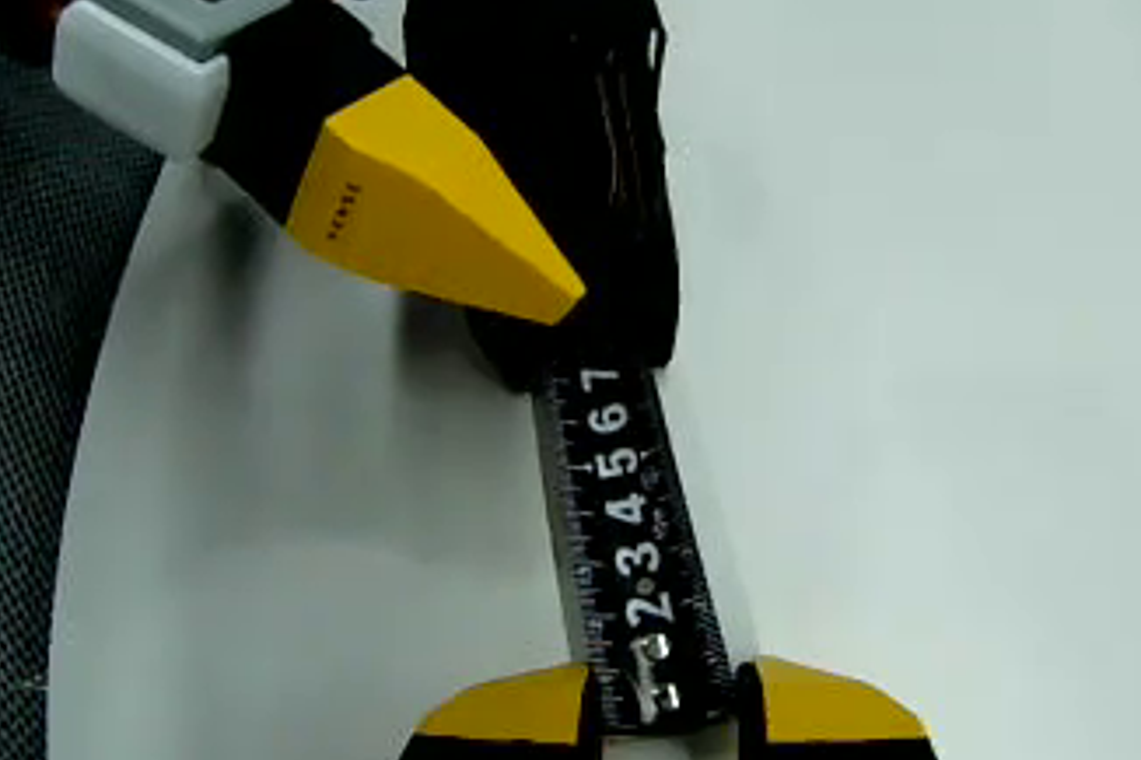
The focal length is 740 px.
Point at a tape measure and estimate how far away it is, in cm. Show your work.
Position in the image: (638, 597)
Edge pixels: (561, 566), (689, 532)
Size in the image = √((689 − 561)² + (566 − 532)²) = 132 px
Physical size ≈ 2.2 cm
Distance = focal length × physical size ÷ size in the image = 740 × 2.2 ÷ 132 = 12.3 cm
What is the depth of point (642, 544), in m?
0.118
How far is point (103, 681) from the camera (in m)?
0.121
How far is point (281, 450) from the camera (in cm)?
16.0
